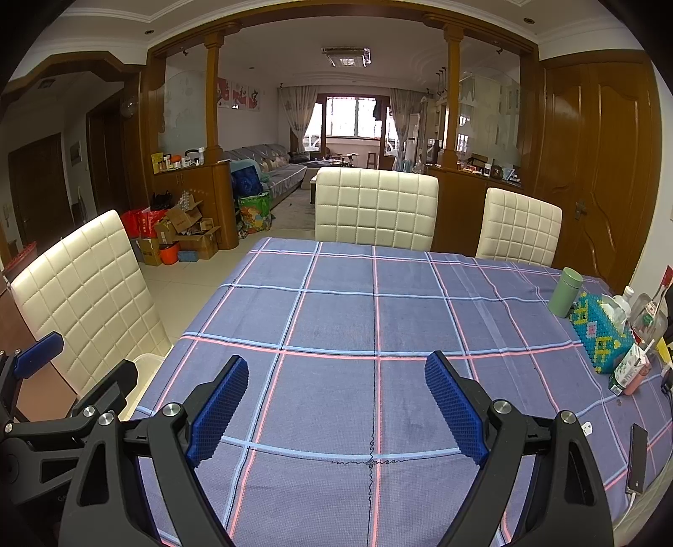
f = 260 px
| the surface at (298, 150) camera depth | 528.0 centimetres |
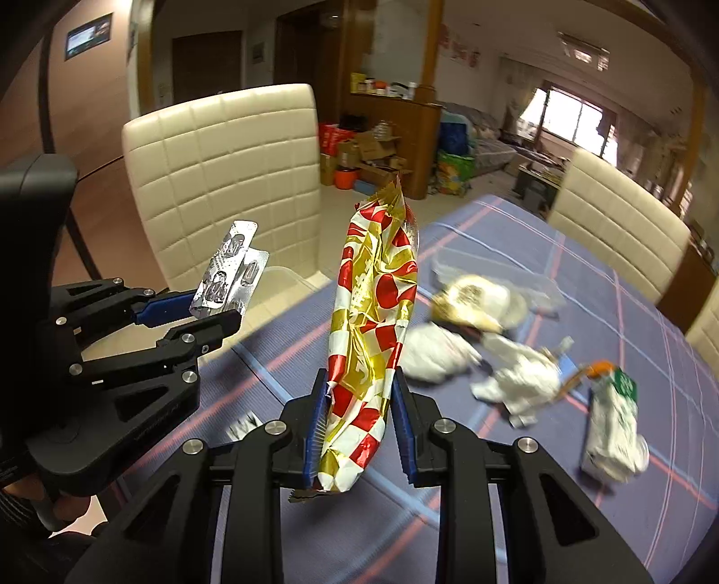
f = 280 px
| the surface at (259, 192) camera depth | 49.8 centimetres |
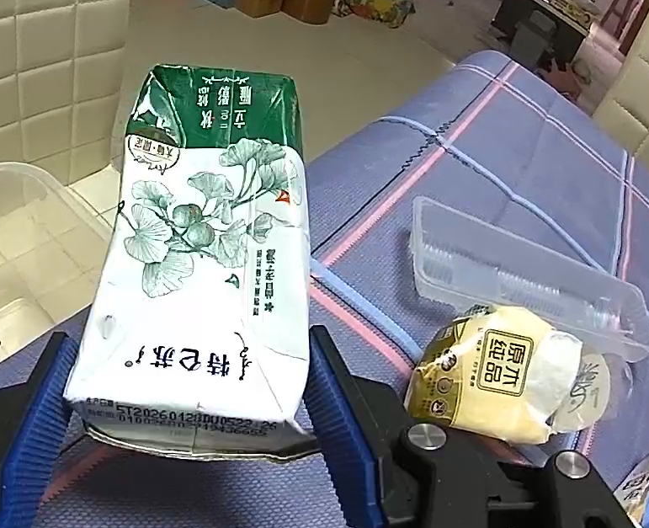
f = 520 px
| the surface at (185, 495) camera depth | 14.9 centimetres |
